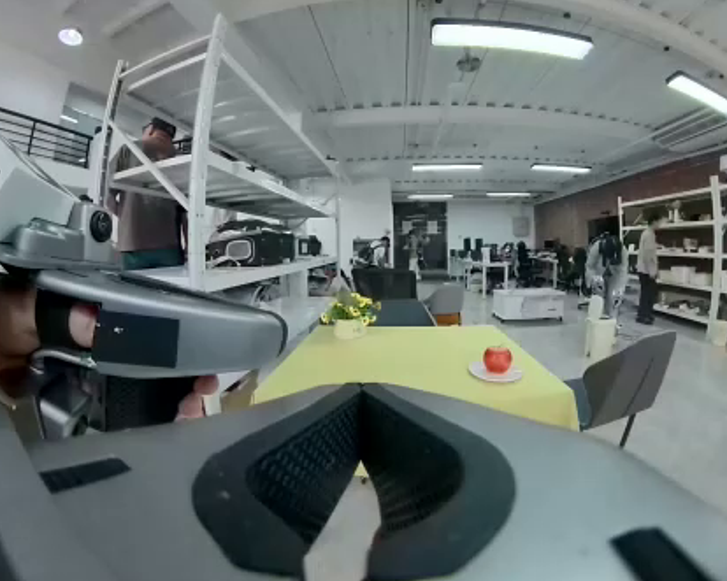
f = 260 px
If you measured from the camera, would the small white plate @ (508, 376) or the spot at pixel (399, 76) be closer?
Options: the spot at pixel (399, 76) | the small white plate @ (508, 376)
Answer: the small white plate @ (508, 376)
